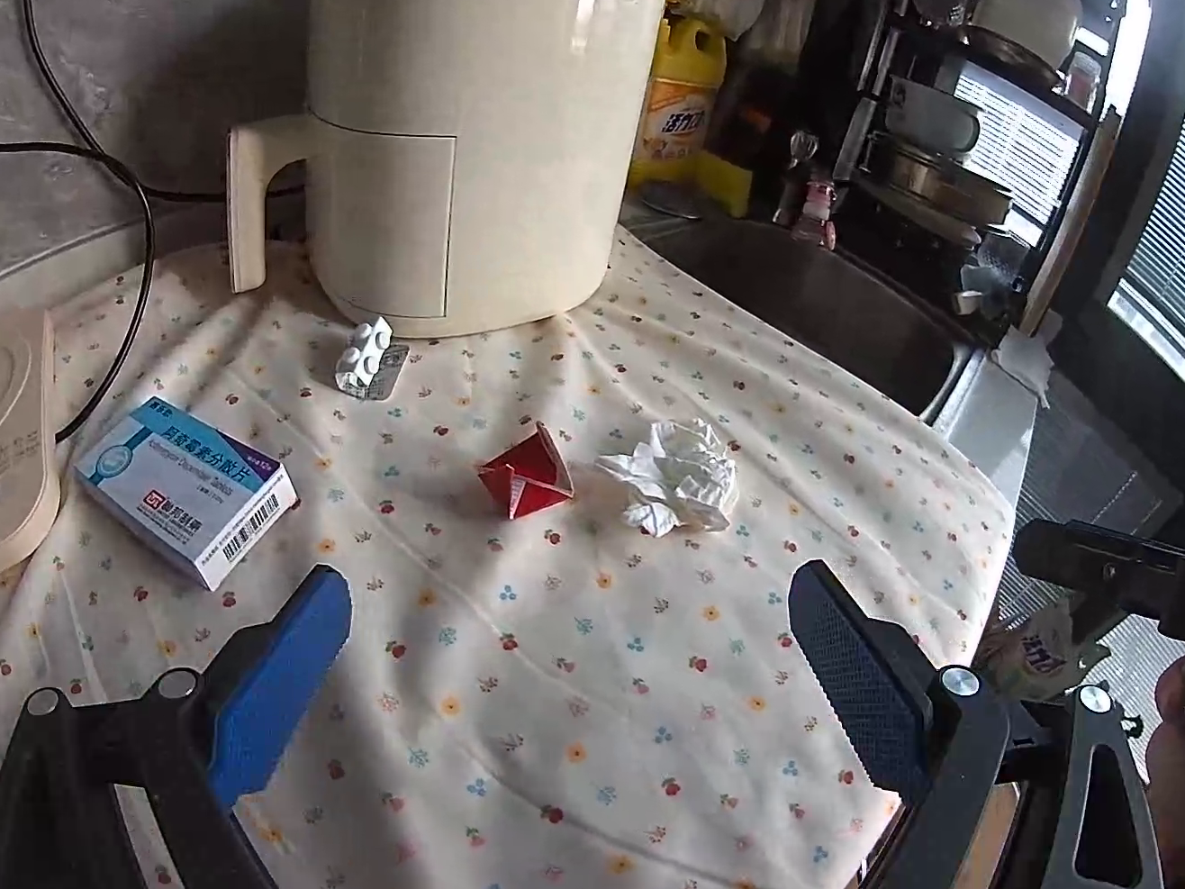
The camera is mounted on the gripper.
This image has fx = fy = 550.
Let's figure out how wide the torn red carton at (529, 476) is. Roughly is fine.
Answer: 4 centimetres
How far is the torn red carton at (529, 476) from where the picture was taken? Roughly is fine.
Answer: 25 centimetres
